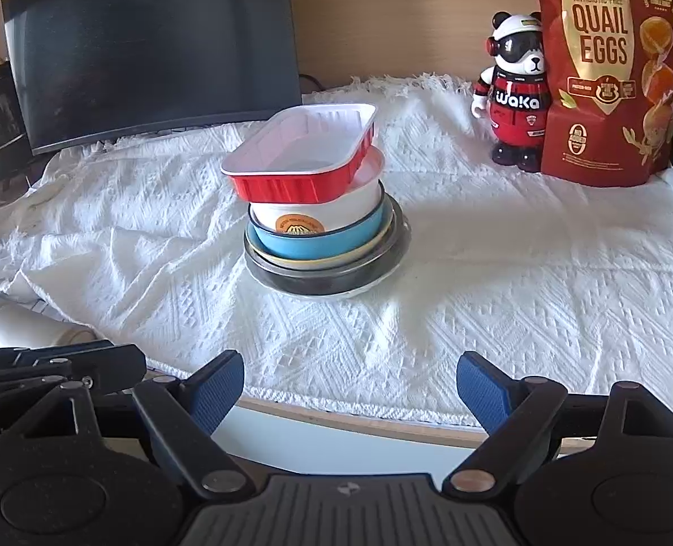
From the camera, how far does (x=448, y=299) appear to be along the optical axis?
41.9cm

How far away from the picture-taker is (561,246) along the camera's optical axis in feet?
1.485

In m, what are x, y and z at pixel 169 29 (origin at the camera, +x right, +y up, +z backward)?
(-0.290, 0.415, -0.598)

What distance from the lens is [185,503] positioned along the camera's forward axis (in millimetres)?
52

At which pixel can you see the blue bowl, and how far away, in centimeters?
(310, 243), 37.8 centimeters

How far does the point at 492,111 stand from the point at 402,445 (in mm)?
488

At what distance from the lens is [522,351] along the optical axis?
356 millimetres

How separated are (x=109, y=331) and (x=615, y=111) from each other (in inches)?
27.73

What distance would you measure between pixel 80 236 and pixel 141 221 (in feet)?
0.359

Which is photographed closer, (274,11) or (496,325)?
(496,325)

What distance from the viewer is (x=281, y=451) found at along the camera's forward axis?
358 mm

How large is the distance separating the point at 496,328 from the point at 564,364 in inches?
2.98

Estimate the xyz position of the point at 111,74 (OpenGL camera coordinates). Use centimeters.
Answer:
(-44.4, 38.3, -67.3)

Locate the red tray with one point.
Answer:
(302,155)

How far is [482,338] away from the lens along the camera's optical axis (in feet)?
1.229

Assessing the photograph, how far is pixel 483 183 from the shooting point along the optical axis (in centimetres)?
57.3

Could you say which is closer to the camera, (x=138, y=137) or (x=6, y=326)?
(x=6, y=326)

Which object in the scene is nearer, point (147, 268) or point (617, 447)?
point (617, 447)

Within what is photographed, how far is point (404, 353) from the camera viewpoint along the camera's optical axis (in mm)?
377
